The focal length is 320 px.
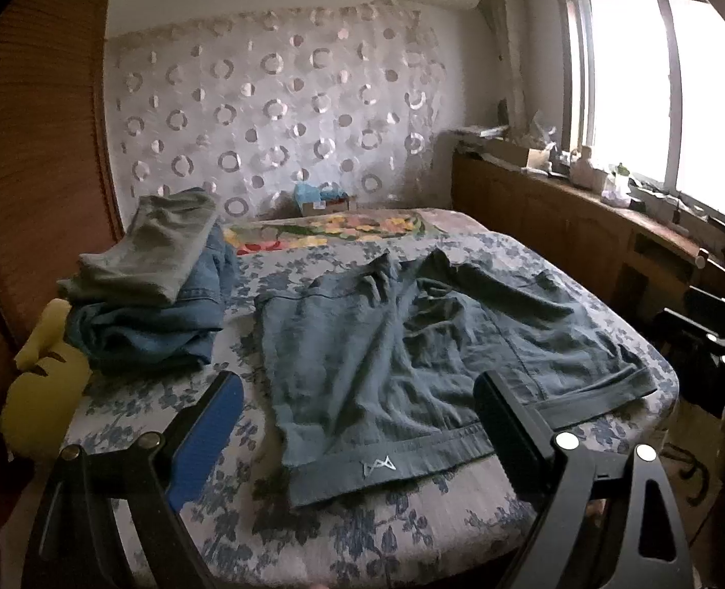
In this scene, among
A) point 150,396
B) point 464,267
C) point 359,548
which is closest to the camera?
point 359,548

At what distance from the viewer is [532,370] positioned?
0.860 ft

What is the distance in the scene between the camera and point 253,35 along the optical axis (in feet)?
4.50

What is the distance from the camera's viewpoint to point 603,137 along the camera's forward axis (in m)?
1.39

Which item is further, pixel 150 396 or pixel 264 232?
pixel 264 232

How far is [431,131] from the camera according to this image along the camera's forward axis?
2.03 metres

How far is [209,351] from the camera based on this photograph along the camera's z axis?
275 millimetres

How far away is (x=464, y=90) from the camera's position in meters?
1.91

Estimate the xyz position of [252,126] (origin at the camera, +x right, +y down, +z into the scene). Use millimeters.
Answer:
(-677, -1047, 1690)

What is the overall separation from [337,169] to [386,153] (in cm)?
35.9

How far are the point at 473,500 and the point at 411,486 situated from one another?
45mm

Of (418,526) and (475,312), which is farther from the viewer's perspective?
(475,312)

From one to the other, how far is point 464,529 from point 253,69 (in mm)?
2156

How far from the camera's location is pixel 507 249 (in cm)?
53.1

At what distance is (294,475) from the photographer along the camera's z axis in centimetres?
16.8

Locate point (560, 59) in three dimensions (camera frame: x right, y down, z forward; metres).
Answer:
(1.274, -1.508, 1.308)

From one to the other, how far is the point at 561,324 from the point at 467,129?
2142 mm

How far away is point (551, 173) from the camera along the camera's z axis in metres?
1.60

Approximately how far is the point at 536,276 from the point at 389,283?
223mm

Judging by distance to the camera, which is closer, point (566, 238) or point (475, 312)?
point (475, 312)

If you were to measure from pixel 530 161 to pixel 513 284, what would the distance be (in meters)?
1.67

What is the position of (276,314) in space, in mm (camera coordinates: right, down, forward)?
(-93, 22, 337)

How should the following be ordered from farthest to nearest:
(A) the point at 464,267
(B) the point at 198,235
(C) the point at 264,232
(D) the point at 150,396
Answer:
(C) the point at 264,232
(A) the point at 464,267
(B) the point at 198,235
(D) the point at 150,396
